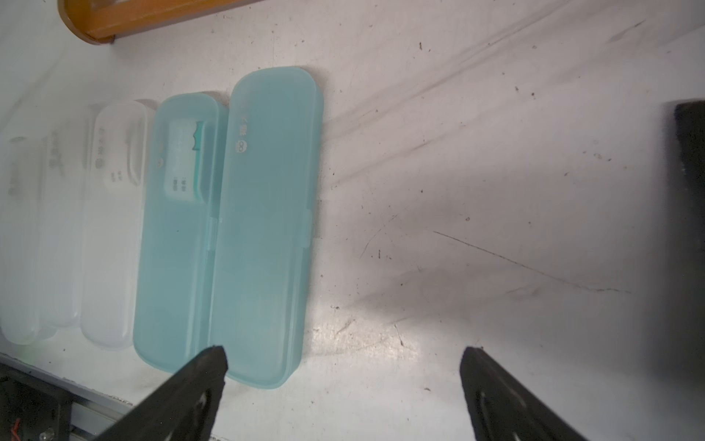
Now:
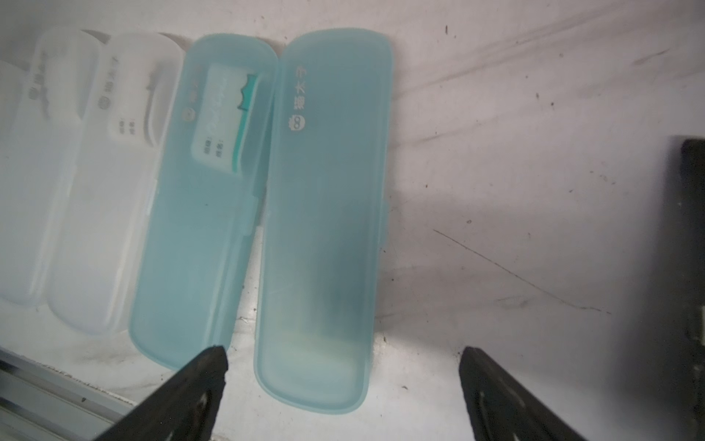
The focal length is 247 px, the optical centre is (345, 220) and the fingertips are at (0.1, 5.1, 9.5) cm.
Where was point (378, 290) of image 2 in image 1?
[387, 296]
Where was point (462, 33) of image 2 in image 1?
[435, 46]
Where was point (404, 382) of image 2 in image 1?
[426, 384]
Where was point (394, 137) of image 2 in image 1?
[384, 151]
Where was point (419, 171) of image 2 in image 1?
[414, 179]
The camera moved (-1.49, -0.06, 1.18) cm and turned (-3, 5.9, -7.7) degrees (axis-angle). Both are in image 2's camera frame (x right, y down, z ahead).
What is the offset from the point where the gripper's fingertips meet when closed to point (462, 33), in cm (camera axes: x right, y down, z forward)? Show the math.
Match in image 1: (435, 46)
Lens distortion: small
Corrected for the turn = (435, 46) rotated by (3, -5.9, 7.7) degrees = (433, 45)
Disparity in x = 433 − 462 = -29 px
Pixels from centre = 433 − 345 = 88 px
Depth = (focal length × move right − pixels from centre × move ahead) / disparity = (247 × (-1.49) − 88 × 1.18) / (-29) = (-368.03 − 103.84) / (-29) = -471.87 / (-29) = 16.3 cm
Right of the camera ≈ 7.7 cm
Down from the camera ≈ -11.5 cm
From the fingertips = (right, down, depth) − fingertips = (7.7, -11.5, 16.3) − (0.1, 5.1, 9.5) = (7.6, -16.6, 6.8) cm
Between the fingers? no
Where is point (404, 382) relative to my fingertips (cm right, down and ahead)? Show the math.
Match in image 1: (426, 384)
Lens distortion: small, but non-square pixels can throw off triangulation
Depth ≈ 15.4 cm
Right of the camera ≈ 3.7 cm
Down from the camera ≈ 9.4 cm
From the fingertips = (right, down, depth) − fingertips = (3.7, 9.4, 15.4) − (0.1, 5.1, 9.5) = (3.6, 4.3, 5.9) cm
Between the fingers? no
